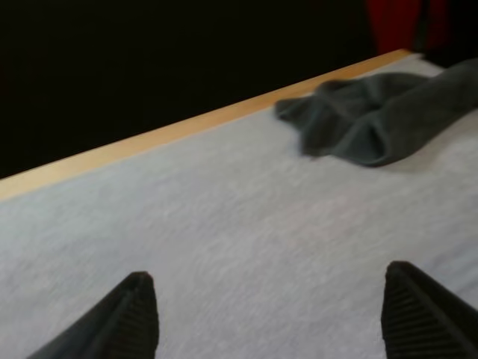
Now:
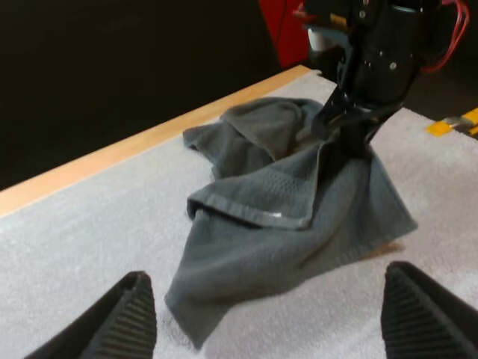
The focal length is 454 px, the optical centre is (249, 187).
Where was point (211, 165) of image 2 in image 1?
[299, 133]
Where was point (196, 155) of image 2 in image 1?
[284, 124]
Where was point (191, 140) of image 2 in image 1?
[280, 110]
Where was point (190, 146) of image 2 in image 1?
[280, 116]
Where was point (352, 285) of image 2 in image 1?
[433, 255]
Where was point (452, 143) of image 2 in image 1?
out of view
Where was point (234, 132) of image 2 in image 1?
[324, 105]
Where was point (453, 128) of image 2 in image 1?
out of view
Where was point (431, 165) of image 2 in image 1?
out of view
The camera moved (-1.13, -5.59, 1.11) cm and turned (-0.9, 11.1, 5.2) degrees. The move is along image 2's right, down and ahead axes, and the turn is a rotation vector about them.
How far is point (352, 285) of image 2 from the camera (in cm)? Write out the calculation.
In image 1: (433, 255)
Lens distortion: small
Corrected for the turn = (433, 255) rotated by (0.9, -11.1, -5.2) degrees = (341, 232)
Disparity in y = 232 - 285 = -53 px
Pixels from centre = 232 - 187 = 45 px
Depth = (focal length × move down - pixels from centre × move ahead) / disparity = (454 × (-5.59) - 45 × 1.11) / (-53) = (-2537.86 - 49.95) / (-53) = -2587.81 / (-53) = 48.8 cm
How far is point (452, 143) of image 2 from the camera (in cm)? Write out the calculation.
In image 1: out of view, so can't triangulate
Depth by eye ≈ 67.7 cm
